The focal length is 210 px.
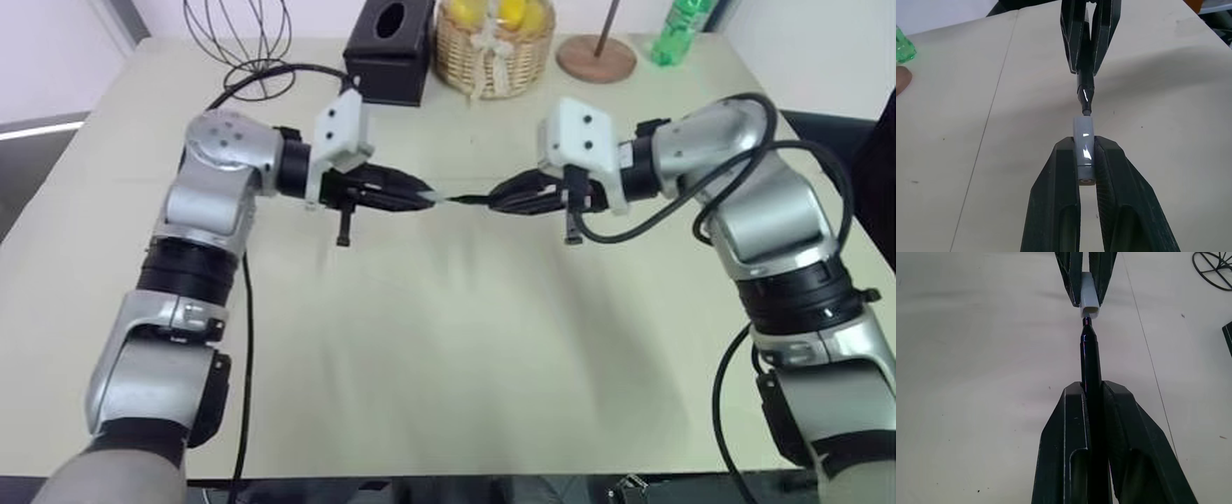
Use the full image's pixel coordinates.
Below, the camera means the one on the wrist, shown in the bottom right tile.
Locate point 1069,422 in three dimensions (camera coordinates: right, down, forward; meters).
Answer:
(0.003, 0.014, 0.066)

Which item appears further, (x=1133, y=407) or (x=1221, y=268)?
(x=1221, y=268)

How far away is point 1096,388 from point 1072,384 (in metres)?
0.01

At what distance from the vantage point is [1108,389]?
82 millimetres

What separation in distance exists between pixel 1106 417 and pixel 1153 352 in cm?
23.7

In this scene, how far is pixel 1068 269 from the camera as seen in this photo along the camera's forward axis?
0.345ft

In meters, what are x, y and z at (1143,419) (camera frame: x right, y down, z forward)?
(0.026, 0.013, 0.065)

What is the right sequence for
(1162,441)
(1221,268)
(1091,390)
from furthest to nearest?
(1221,268) → (1091,390) → (1162,441)

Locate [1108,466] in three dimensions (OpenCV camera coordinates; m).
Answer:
(0.018, 0.033, 0.078)

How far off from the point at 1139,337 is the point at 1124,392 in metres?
0.24

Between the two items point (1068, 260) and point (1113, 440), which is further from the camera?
point (1068, 260)

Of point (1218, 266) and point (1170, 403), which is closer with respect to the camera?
point (1170, 403)

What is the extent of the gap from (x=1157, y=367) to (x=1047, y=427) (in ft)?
0.82

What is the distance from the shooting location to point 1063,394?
0.08 metres

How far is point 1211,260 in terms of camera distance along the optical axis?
16.09 inches

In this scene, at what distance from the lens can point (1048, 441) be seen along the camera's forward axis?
0.06 meters

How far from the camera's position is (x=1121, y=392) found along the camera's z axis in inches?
2.99

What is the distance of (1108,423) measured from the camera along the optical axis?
0.08 meters

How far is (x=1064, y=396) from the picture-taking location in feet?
0.26

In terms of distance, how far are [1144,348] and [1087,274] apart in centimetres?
19.6

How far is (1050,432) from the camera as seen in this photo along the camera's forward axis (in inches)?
2.63

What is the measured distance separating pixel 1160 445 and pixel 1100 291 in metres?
0.08

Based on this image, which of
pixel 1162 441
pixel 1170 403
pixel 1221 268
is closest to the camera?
pixel 1162 441
